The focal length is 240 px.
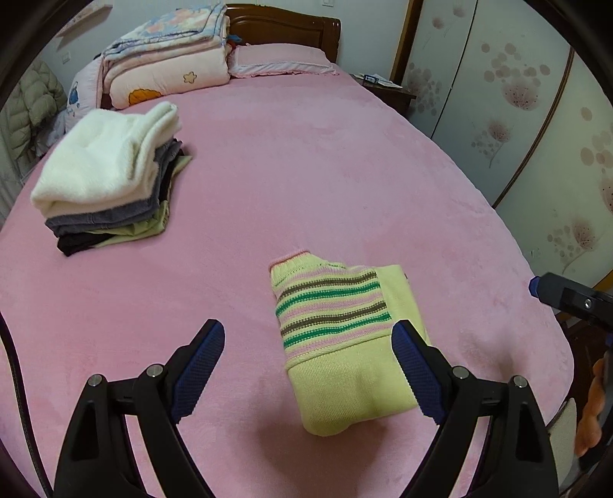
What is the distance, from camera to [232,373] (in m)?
0.234

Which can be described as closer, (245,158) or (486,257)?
(486,257)

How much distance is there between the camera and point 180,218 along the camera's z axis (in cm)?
36.8

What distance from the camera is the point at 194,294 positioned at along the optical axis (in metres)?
0.291

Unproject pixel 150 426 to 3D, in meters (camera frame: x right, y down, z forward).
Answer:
(-0.044, 0.048, 0.044)

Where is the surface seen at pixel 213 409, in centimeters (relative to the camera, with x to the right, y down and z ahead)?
(-10.0, 16.3, 20.4)

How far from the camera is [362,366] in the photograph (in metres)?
0.217

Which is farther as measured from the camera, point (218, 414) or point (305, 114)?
point (305, 114)

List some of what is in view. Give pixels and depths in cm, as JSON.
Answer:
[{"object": "pink bed", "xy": [287, 172], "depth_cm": 45.9}, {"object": "pillow", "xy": [283, 61], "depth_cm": 96.9}, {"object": "folded yellow sweater", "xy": [340, 337], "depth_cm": 23.6}]

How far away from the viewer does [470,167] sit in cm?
110.0

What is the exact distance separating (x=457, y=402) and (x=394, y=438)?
21.7 centimetres

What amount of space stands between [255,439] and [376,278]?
0.776 feet

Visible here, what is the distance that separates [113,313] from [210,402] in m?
0.195

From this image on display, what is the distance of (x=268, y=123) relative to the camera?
594 millimetres

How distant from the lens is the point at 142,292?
28.2cm

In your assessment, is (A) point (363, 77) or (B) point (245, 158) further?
(A) point (363, 77)

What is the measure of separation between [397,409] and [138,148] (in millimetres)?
488

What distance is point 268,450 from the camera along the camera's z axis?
0.185 meters
